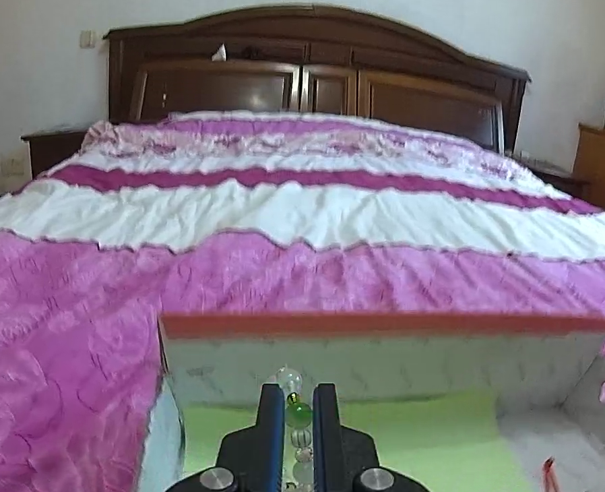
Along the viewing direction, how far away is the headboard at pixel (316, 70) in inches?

68.4 inches

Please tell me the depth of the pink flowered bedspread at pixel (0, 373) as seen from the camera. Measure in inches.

8.2 inches

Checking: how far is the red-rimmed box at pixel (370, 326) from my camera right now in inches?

7.5 inches

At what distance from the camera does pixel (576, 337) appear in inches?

8.2 inches

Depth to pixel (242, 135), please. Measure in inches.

52.7 inches

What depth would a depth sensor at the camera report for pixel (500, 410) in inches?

9.3 inches

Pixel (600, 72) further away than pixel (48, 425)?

Yep

